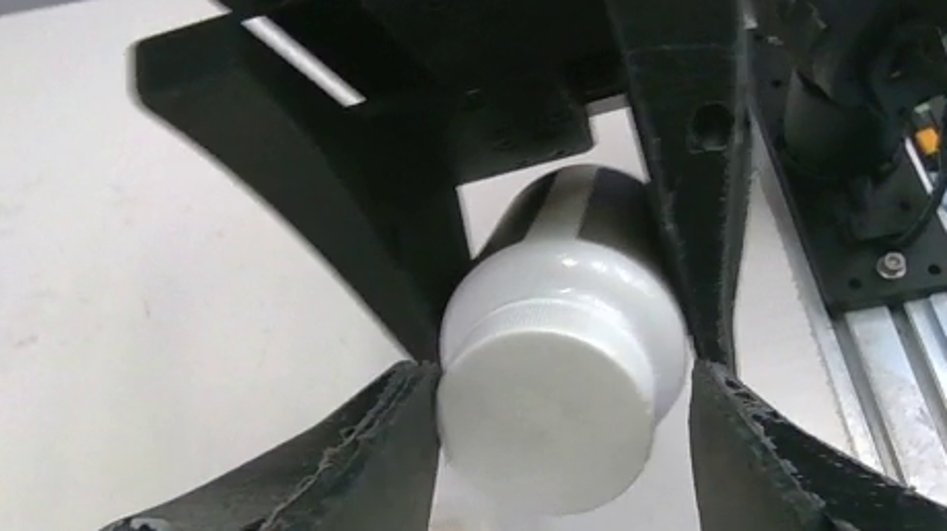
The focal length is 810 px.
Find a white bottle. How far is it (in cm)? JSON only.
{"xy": [565, 350], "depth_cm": 13.6}
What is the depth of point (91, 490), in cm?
38.9
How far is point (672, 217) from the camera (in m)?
0.15
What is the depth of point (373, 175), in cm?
16.3
